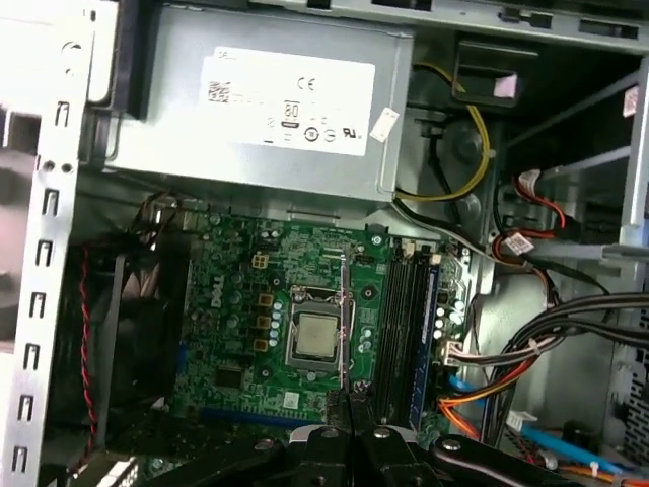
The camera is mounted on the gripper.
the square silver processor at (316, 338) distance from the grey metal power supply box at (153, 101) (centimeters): 20.9
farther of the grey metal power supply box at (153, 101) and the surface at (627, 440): surface at (627, 440)
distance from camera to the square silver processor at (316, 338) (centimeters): 32.2
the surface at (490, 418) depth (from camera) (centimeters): 27.7
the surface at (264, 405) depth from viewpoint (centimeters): 32.7
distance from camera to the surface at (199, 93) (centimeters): 18.3
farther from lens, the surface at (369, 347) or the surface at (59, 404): surface at (369, 347)
